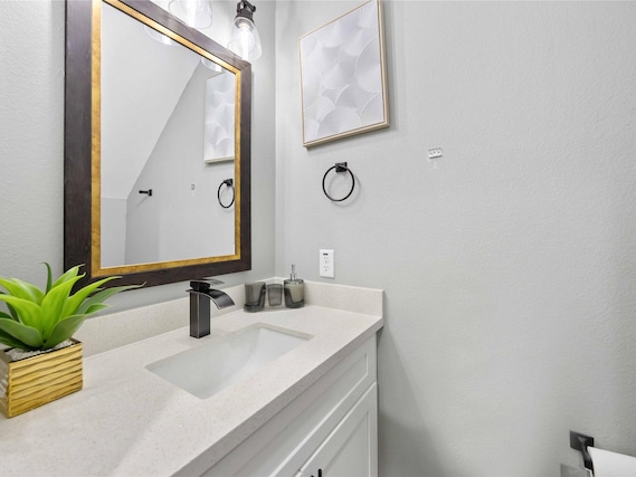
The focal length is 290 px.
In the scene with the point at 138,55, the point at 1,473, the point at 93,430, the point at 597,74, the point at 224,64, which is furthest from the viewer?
the point at 224,64

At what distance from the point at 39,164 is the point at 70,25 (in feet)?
1.23

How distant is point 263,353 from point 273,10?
156cm

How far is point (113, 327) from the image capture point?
2.83 feet

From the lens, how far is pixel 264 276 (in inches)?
54.3

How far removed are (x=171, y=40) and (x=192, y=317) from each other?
0.94 m

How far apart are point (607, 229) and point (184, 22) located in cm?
147

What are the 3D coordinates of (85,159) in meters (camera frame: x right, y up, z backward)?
(-0.62, 0.21, -0.81)

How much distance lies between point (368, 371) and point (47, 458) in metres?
0.86

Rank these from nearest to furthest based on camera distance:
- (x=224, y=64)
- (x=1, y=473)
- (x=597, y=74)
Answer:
(x=1, y=473), (x=597, y=74), (x=224, y=64)

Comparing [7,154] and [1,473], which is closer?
[1,473]

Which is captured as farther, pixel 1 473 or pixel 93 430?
pixel 93 430

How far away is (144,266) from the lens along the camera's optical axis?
3.07 feet

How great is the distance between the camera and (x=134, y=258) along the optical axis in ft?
3.01

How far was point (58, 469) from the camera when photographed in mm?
436

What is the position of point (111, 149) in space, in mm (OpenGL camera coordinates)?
(-595, 258, -867)

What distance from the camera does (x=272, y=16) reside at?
141 cm

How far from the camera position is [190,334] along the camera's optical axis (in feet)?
3.15

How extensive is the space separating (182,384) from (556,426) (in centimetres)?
111

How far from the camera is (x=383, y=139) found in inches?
44.1

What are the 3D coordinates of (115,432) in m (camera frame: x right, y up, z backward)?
(-0.35, -0.33, -0.51)

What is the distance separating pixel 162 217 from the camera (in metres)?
1.00

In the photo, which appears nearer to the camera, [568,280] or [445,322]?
[568,280]
